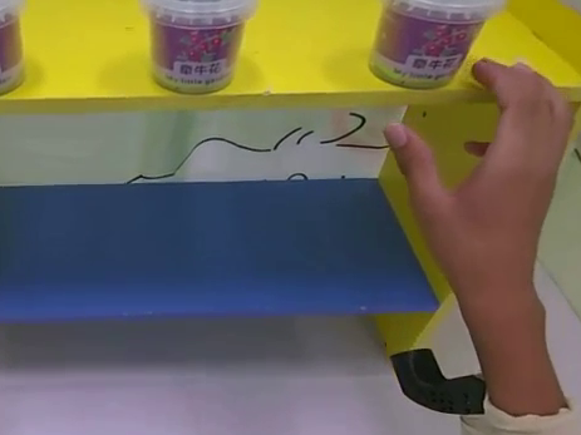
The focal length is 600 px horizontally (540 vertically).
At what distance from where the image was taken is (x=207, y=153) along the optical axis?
0.72 meters

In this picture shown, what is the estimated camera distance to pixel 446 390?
0.41 metres

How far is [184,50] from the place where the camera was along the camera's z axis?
34.8 centimetres

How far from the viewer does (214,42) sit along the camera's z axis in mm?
348

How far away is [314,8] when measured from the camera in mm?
494

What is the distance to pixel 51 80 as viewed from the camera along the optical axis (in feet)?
1.22

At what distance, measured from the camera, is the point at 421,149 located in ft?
1.30
